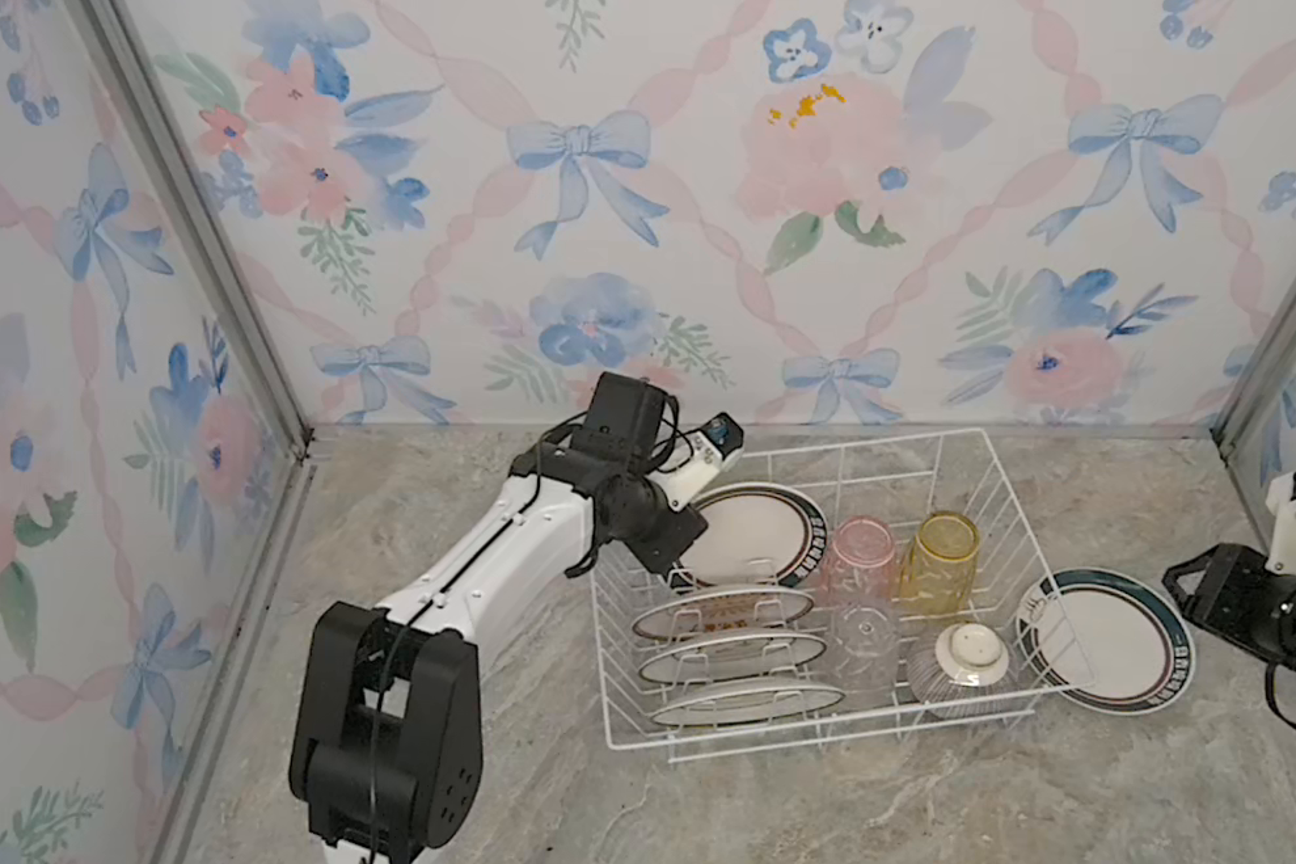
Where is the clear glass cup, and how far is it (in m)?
(650, 810), 0.921 m
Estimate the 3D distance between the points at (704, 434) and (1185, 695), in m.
0.555
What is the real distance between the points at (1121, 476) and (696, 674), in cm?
60.2
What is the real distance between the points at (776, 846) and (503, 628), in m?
0.413
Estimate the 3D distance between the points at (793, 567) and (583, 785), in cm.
31.0
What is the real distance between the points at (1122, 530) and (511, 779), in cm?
73.9
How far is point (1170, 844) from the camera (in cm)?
90.0
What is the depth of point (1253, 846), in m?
0.900
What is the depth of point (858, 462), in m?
1.208
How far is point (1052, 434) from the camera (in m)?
1.262
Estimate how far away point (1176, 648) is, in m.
1.020
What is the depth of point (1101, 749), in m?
0.963
